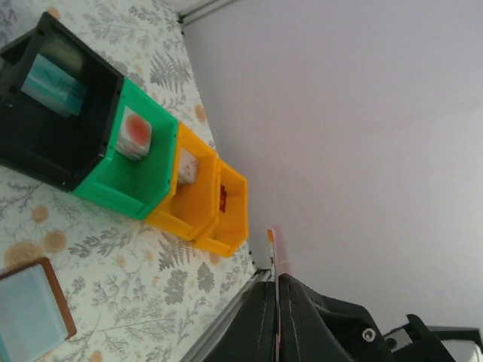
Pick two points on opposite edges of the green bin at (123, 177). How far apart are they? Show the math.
Physical size ≈ 18.5 cm
Edges: (112, 209), (160, 106)
Size in the image = sqrt((160 - 112)^2 + (209 - 106)^2) = 114 px
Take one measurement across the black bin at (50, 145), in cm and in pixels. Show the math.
Physical size ≈ 18.2 cm
Edges: (21, 171), (75, 36)
Size in the image = sqrt((75 - 21)^2 + (171 - 36)^2) = 145 px
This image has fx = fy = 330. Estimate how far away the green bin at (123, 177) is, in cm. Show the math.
Distance = focal length * physical size / size in the image = 330 * 18.5 / 114 = 53.6 cm
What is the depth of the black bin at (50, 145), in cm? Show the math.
Distance = focal length * physical size / size in the image = 330 * 18.2 / 145 = 41.4 cm
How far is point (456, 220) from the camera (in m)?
0.753
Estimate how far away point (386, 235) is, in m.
0.814
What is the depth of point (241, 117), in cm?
86.8
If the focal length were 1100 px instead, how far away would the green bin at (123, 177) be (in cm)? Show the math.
Distance = focal length * physical size / size in the image = 1100 * 18.5 / 114 = 178.5 cm
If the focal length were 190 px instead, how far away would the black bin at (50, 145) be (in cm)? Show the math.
Distance = focal length * physical size / size in the image = 190 * 18.2 / 145 = 23.8 cm
